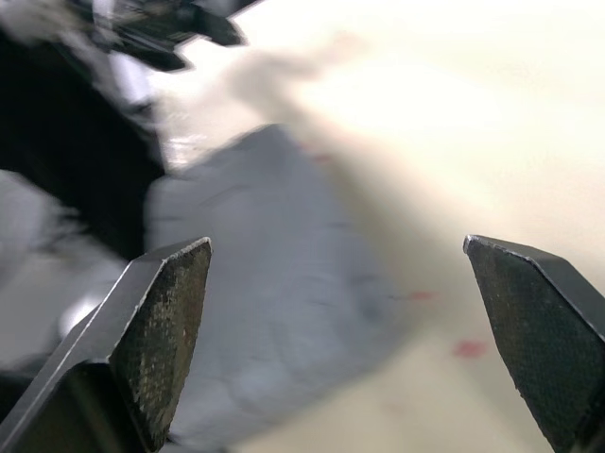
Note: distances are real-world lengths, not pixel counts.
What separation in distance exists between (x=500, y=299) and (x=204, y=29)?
380mm

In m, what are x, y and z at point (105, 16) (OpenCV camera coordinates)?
(-0.185, -0.194, 0.339)

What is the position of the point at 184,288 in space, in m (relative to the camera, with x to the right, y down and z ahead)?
(-0.026, 0.013, 0.079)

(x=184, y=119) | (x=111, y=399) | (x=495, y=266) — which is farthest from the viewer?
(x=184, y=119)

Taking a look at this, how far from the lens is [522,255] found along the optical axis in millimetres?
75

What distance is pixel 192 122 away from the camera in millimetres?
445

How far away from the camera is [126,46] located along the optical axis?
0.356m

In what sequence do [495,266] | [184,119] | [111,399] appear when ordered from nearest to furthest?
1. [111,399]
2. [495,266]
3. [184,119]

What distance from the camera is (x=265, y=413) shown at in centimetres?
16.4

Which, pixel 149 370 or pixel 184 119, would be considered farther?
pixel 184 119

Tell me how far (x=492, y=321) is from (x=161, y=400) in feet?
0.244

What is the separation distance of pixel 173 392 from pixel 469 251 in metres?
0.080

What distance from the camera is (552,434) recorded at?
0.215 feet

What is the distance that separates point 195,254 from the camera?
89 mm

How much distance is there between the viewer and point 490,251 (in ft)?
0.290

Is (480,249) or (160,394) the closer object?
(160,394)

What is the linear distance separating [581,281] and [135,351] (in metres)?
0.078

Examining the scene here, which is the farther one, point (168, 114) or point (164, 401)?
point (168, 114)

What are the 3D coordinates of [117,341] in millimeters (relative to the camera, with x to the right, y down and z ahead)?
(-28, 17, 55)

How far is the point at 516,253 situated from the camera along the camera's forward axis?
0.077m

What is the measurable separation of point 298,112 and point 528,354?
0.311m

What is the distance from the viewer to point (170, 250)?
81 millimetres

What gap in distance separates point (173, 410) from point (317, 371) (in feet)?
0.313
